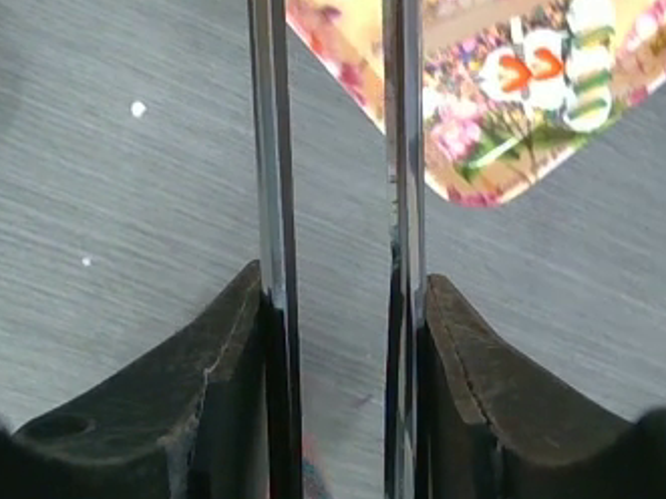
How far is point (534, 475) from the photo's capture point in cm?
4.6

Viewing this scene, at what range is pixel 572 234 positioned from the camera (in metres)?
0.310

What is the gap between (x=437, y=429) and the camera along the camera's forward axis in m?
0.092

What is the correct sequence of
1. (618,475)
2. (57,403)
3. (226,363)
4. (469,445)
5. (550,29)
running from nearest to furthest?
(618,475), (469,445), (226,363), (550,29), (57,403)

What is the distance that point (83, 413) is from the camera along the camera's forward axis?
0.080 metres

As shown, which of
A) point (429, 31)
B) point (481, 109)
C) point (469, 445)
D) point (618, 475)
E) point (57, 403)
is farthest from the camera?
point (57, 403)

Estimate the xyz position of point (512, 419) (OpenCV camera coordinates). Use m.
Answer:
(0.018, 0.017, 0.078)

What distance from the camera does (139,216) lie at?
289mm

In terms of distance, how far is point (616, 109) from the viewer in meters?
0.271

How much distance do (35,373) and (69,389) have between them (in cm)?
1.5

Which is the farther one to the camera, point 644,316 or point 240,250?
point 644,316

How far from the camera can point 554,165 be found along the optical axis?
10.90 inches

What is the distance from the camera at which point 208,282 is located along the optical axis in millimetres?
303

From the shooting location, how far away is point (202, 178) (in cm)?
28.4

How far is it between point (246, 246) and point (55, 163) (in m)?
0.074

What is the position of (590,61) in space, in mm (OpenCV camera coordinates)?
(80, -59, 239)

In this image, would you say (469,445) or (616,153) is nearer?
(469,445)

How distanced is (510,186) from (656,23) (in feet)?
0.258

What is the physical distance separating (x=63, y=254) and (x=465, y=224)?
0.494 ft

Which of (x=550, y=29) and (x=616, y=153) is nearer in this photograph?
(x=550, y=29)

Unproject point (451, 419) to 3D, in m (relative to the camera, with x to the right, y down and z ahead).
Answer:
(0.012, 0.017, 0.081)

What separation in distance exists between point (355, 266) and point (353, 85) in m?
0.078

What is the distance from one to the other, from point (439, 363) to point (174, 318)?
22.5cm
